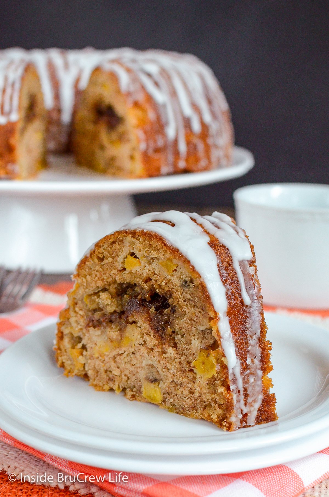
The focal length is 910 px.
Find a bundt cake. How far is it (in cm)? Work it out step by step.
Location: (173, 319)
Endpoints: (91, 248), (275, 415)
Size in the image = √((275 − 91)² + (415 − 248)²) = 248 px
Real size ≈ 9.8 cm
Depth = focal length × real size / size in the image = 910 × 9.8 / 248 = 36.0 cm
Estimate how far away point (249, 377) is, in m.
0.35
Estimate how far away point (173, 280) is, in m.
0.35
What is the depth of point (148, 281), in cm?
36.4
